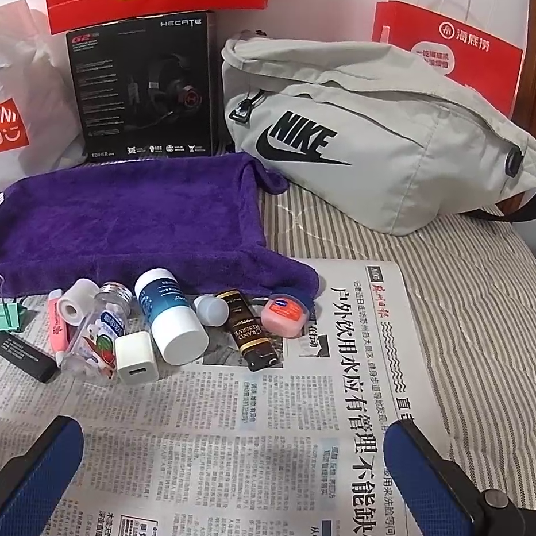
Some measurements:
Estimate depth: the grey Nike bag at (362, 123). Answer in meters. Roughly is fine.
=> 0.31m or so.
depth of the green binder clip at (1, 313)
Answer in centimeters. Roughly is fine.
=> I'd estimate 28cm.
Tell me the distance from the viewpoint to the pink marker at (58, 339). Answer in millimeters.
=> Approximately 264mm.
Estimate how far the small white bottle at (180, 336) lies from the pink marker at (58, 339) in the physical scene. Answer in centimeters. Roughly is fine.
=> The distance is about 11cm.
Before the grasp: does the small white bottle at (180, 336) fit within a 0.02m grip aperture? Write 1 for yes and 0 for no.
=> 0
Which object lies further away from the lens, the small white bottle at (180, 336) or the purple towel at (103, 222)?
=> The more distant is the purple towel.
